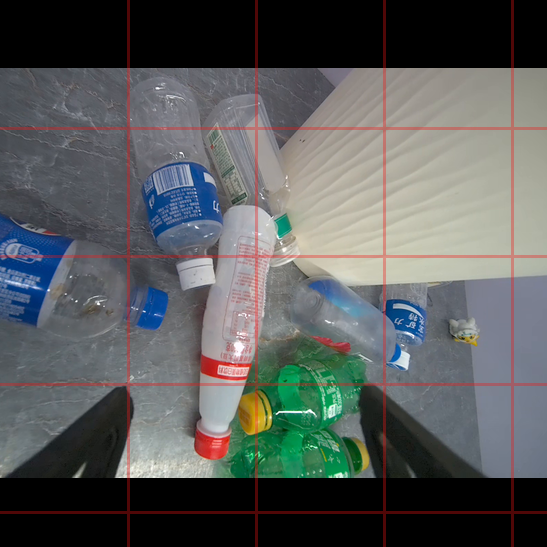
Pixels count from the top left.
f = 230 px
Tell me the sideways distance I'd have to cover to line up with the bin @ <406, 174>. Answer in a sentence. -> It comes to 4.8 inches right.
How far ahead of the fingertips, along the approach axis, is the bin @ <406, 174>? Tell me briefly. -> Roughly 4.5 inches ahead of the tips.
